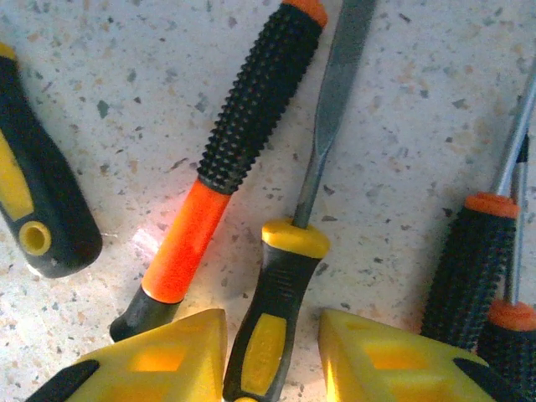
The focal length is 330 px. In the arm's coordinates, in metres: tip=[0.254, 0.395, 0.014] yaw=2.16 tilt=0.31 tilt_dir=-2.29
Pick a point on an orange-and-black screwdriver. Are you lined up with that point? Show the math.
Orange-and-black screwdriver: pixel (243, 126)
Where the gripper would land: (274, 326)
Error right in the image ≈ -0.006 m
Error up in the image ≈ 0.054 m
Image right, in the arm's axes = (cos(yaw), sin(yaw)) = (cos(2.16), sin(2.16)) = (-0.556, 0.831)
Image up, in the arm's axes = (-sin(yaw), cos(yaw)) = (-0.831, -0.556)
Move = error right × image right + error up × image up = -0.006 × (-0.556, 0.831) + 0.054 × (-0.831, -0.556) = (-0.042, -0.035) m
Goal = tip + move = (0.254, 0.395) + (-0.042, -0.035) = (0.212, 0.360) m
Length of the move = √((-0.042)² + (-0.035)²) = 0.055 m
Lined up (within 0.02 m)? 0.055 ≥ 0.02, so no
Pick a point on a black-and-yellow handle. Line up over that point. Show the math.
Black-and-yellow handle: pixel (33, 209)
Where the gripper would land: (274, 326)
Error right in the image ≈ -0.055 m
Error up in the image ≈ 0.035 m
Image right, in the arm's axes = (cos(yaw), sin(yaw)) = (cos(2.16), sin(2.16)) = (-0.556, 0.831)
Image up, in the arm's axes = (-sin(yaw), cos(yaw)) = (-0.831, -0.556)
Move = error right × image right + error up × image up = -0.055 × (-0.556, 0.831) + 0.035 × (-0.831, -0.556) = (0.001, -0.065) m
Goal = tip + move = (0.254, 0.395) + (0.001, -0.065) = (0.255, 0.330) m
Length of the move = √(0.001² + (-0.065)²) = 0.065 m
Lined up before moving (within 0.02 m)? 0.065 ≥ 0.02, so no
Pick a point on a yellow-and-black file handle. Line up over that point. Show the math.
Yellow-and-black file handle: pixel (280, 293)
Where the gripper would land: (274, 326)
Error right in the image ≈ 0.003 m
Error up in the image ≈ 0.014 m
Image right, in the arm's axes = (cos(yaw), sin(yaw)) = (cos(2.16), sin(2.16)) = (-0.556, 0.831)
Image up, in the arm's axes = (-sin(yaw), cos(yaw)) = (-0.831, -0.556)
Move = error right × image right + error up × image up = 0.003 × (-0.556, 0.831) + 0.014 × (-0.831, -0.556) = (-0.013, -0.005) m
Goal = tip + move = (0.254, 0.395) + (-0.013, -0.005) = (0.241, 0.390) m
Length of the move = √((-0.013)² + (-0.005)²) = 0.014 m
Lined up before moving (within 0.02 m)? 0.014 < 0.02, so yes
